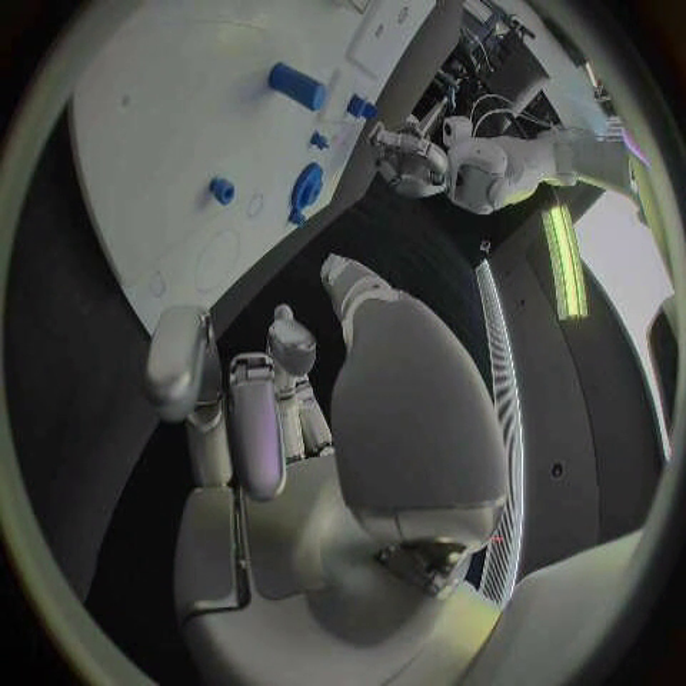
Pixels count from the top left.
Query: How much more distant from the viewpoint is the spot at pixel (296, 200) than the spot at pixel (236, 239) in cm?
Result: 5.3
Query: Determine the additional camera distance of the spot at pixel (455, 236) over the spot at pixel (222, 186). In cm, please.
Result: 208.8
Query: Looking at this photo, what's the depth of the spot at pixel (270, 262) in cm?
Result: 34.6
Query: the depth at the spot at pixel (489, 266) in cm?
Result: 210.5
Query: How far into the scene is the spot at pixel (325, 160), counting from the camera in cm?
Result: 25.2
